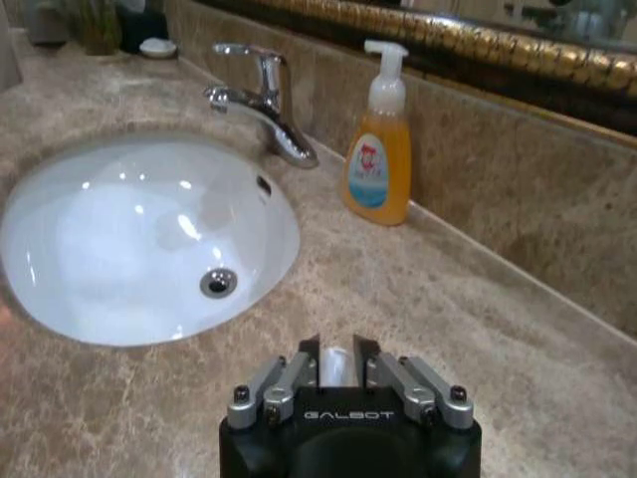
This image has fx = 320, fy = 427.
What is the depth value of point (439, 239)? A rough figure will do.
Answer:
41 cm
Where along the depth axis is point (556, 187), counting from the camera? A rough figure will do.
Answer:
33 cm
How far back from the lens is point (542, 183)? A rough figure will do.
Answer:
34 cm
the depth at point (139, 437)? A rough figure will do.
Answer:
21 cm
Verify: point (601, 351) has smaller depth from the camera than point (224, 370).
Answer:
no
